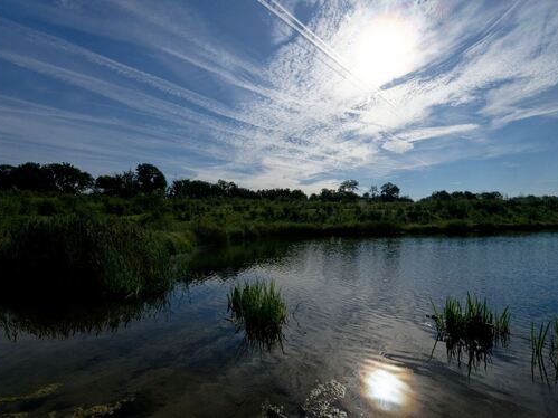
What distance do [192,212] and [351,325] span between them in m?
53.8

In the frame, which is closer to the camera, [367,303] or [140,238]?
[367,303]

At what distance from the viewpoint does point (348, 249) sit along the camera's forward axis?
35.7 metres

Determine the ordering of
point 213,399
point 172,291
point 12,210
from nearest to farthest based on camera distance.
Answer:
point 213,399 < point 172,291 < point 12,210

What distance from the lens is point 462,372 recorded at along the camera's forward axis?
8.44m

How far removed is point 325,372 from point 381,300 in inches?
317

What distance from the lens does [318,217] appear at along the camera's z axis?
65751mm

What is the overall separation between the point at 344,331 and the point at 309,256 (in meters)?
19.6

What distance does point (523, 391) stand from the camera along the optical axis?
292 inches

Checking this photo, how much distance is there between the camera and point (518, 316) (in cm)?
1269

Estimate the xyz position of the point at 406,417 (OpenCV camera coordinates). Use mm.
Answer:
(2408, 3933, 6528)

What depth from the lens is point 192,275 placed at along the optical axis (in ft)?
75.2

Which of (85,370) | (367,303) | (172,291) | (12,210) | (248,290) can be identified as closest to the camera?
(85,370)

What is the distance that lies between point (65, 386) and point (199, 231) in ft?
117

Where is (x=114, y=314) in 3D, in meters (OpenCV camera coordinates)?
(-6.11, 3.97, 13.83)

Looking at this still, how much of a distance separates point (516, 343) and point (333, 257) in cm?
2025

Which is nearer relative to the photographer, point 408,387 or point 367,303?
point 408,387

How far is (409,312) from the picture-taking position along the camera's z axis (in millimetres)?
13811

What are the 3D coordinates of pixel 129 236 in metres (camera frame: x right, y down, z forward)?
(-7.45, 1.39, 18.45)

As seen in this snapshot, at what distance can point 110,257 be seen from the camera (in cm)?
1582

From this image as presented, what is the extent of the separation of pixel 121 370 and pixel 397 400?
6.45 meters

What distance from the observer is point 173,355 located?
32.5 feet

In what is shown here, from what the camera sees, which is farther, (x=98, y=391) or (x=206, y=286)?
(x=206, y=286)
